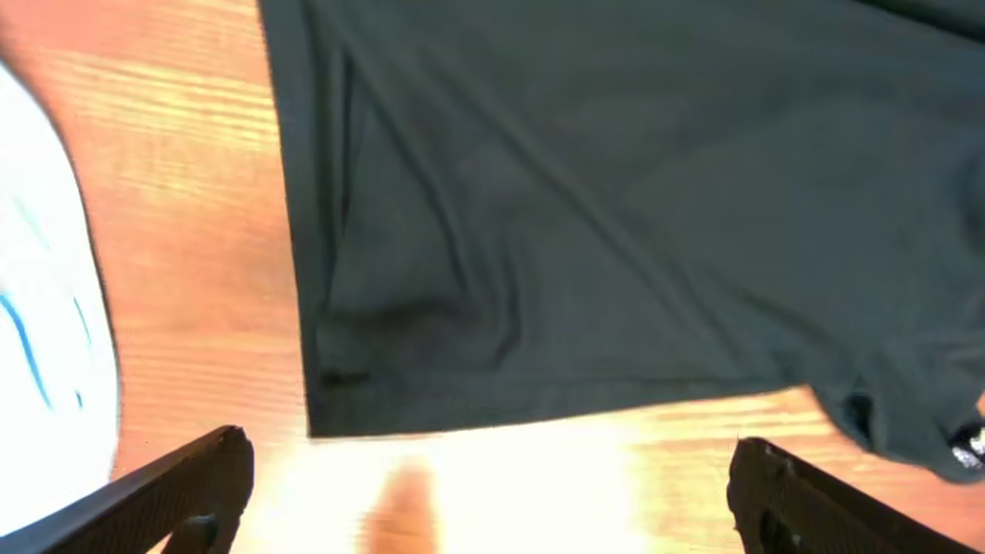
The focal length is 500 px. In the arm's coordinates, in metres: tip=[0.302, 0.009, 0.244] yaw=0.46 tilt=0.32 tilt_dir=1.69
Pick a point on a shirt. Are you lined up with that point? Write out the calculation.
Shirt: pixel (647, 200)
Going straight down, the gripper lands at: (452, 270)
Offset right in the picture ≈ 0.137 m
Offset up in the picture ≈ 0.048 m
Picture right, in the arm's axes = (cos(yaw), sin(yaw)) = (cos(0.46), sin(0.46)) = (0.896, 0.444)
Picture up, in the arm's axes = (-sin(yaw), cos(yaw)) = (-0.444, 0.896)
Move = offset right · picture right + offset up · picture up = 0.137 · (0.896, 0.444) + 0.048 · (-0.444, 0.896) = (0.101, 0.104) m
Target = tip + move = (0.302, 0.009) + (0.101, 0.104) = (0.403, 0.113) m
Length of the move = √(0.101² + 0.104²) = 0.145 m
Lined up (within 0.02 m)? 0.145 ≥ 0.02, so no
